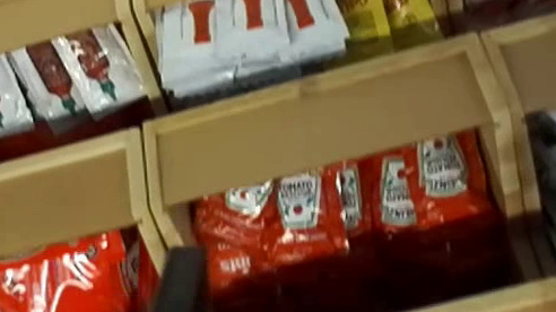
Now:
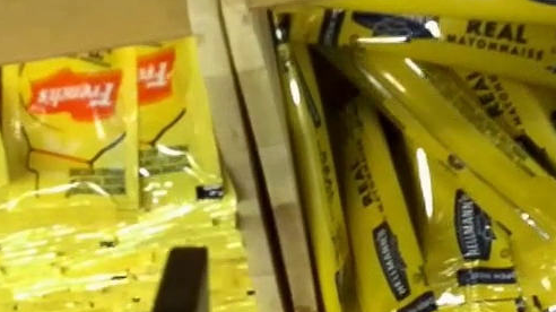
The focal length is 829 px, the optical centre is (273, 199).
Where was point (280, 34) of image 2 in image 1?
out of view
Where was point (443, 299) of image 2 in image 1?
out of view
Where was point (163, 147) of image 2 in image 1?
out of view
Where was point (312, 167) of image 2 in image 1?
out of view
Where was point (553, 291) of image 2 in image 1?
out of view
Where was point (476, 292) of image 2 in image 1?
out of view
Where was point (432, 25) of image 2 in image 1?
out of view
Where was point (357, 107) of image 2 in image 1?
out of view
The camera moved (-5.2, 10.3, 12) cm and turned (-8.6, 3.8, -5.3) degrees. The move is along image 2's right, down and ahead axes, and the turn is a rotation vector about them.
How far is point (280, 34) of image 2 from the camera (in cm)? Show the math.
In image 1: out of view, so can't triangulate
Depth by eye ~ 23.8 cm
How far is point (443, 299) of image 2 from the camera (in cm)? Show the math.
In image 1: out of view, so can't triangulate
Depth by eye ~ 27.4 cm
